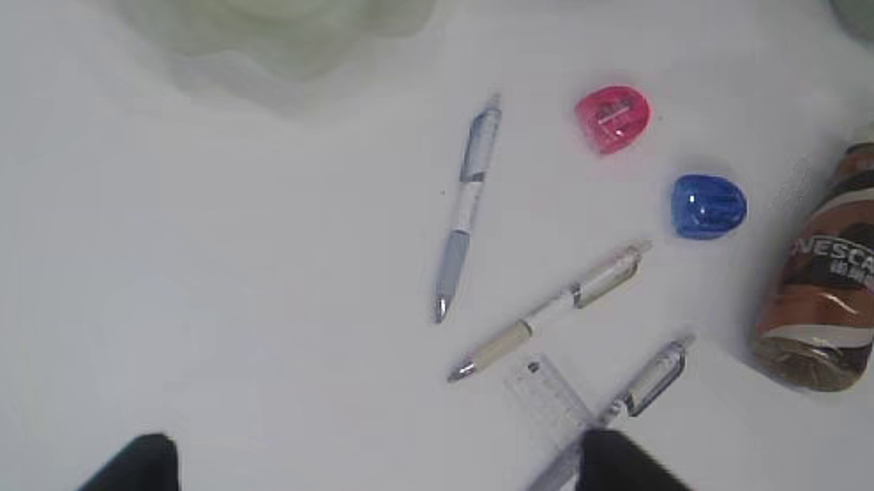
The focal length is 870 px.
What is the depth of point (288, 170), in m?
0.513
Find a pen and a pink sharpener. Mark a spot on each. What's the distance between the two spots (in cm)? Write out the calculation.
Pen: at (484, 131), depth ≈ 52.2 cm
Pink sharpener: at (613, 113), depth ≈ 52.5 cm
Difference in the image plane ≈ 7.9 cm
Depth difference = 52.5 − 52.2 = 0.3 cm
Distance = √(difference in the image plane² + depth difference²) = √(7.9² + 0.3²) = 7.9 cm
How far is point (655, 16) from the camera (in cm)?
56.5
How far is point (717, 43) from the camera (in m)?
0.563
